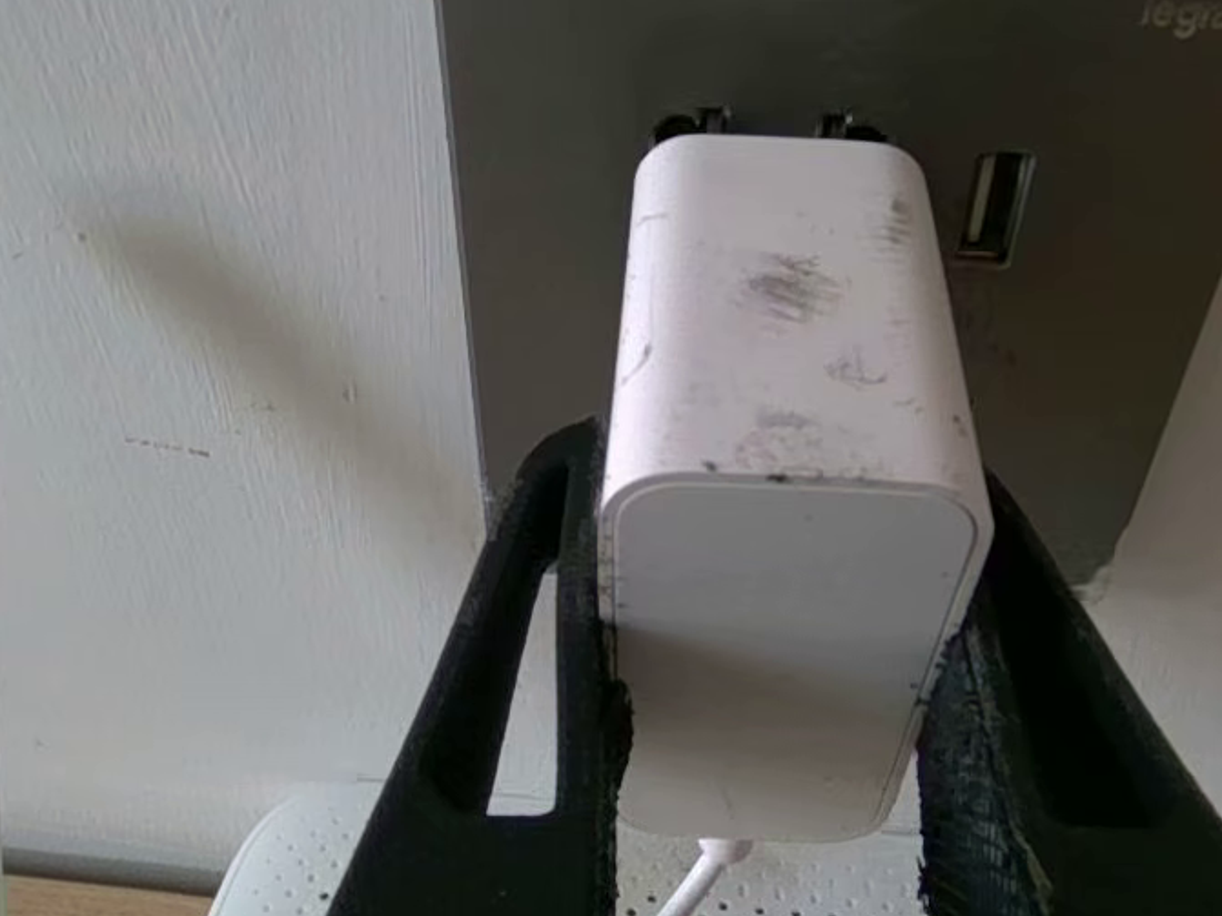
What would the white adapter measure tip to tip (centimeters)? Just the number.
7

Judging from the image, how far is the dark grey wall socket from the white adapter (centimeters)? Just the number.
5

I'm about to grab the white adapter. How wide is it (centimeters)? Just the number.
3

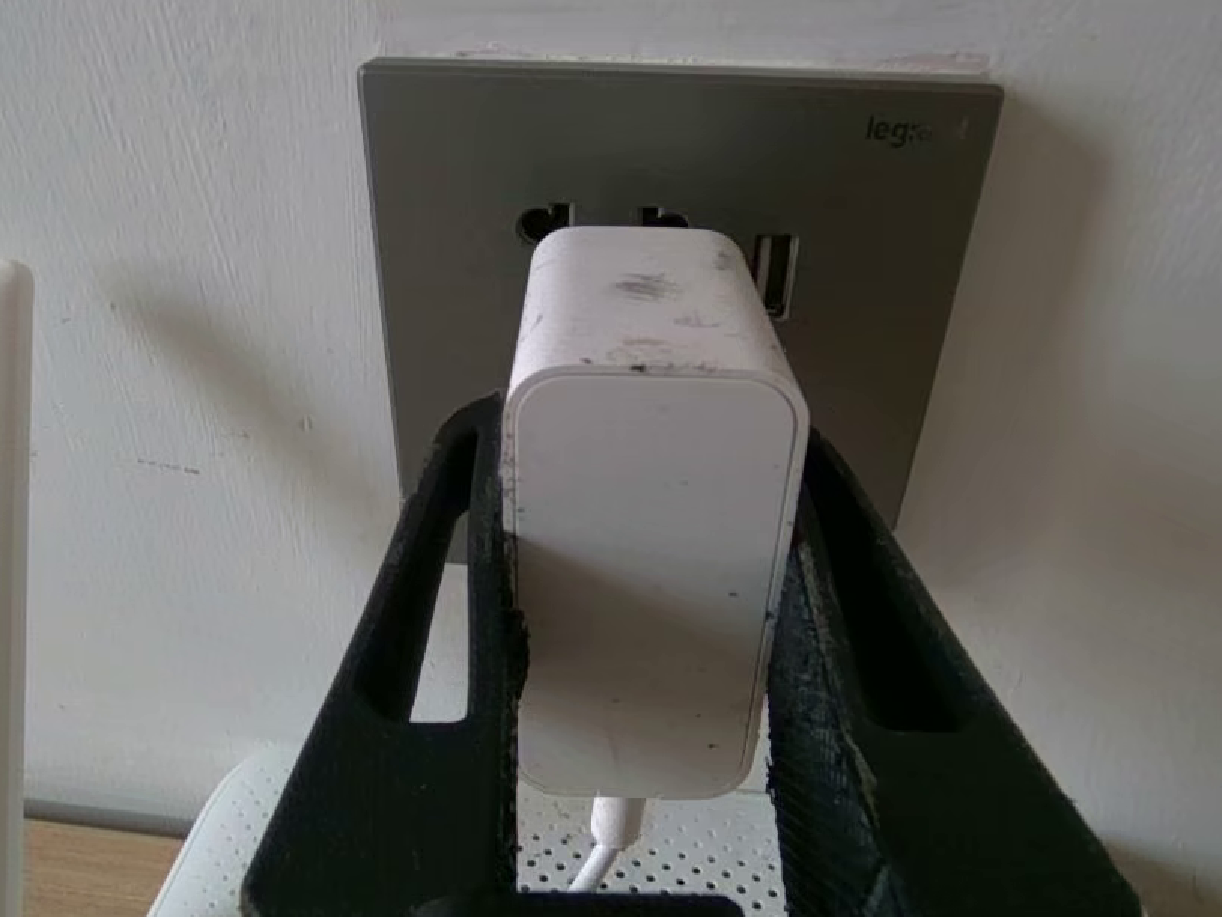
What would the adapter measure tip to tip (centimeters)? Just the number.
7

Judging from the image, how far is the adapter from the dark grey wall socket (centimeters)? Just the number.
5

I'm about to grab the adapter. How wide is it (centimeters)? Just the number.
3

